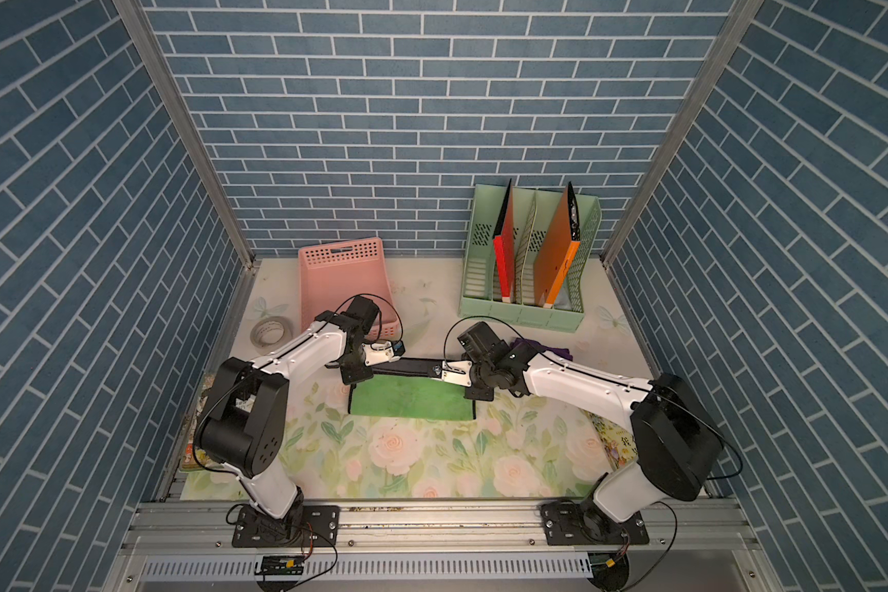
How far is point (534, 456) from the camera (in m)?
0.841
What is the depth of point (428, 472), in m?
0.819
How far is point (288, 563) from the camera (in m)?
0.718
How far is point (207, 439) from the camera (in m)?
0.474
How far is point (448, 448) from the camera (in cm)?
85.3
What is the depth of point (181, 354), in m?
0.915
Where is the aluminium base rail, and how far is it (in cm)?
(447, 545), 73.7 cm
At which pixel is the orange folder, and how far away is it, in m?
(551, 270), 0.935 m
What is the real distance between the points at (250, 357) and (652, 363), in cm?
109.4
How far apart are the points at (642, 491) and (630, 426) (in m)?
0.155
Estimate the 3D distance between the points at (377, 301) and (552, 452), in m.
0.520
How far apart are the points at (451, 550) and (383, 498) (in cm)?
16.3
